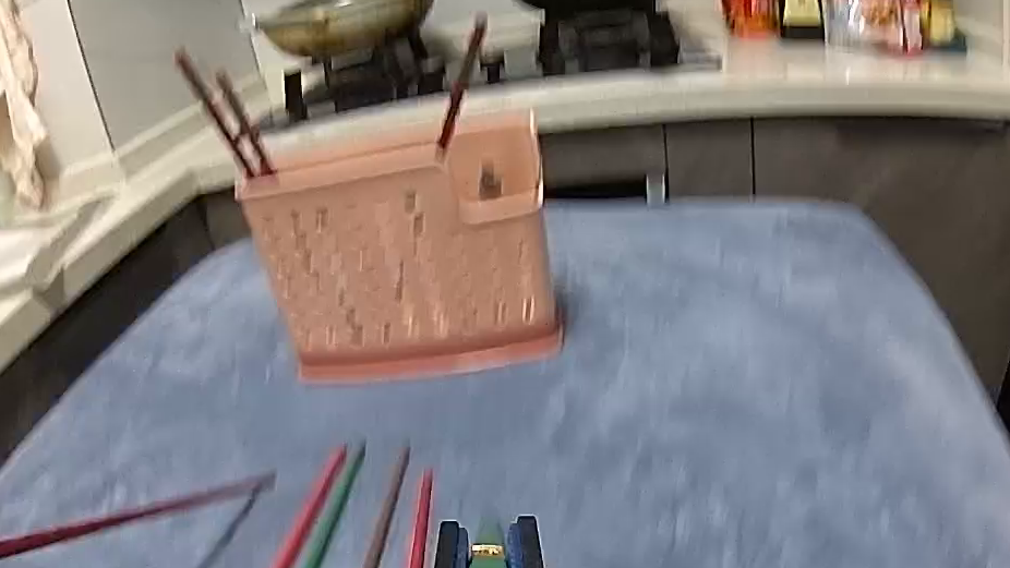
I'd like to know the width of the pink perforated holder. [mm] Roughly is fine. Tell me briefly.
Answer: That'd be about 179 millimeters.
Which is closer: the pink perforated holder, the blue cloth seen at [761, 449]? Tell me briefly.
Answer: I'd say the blue cloth.
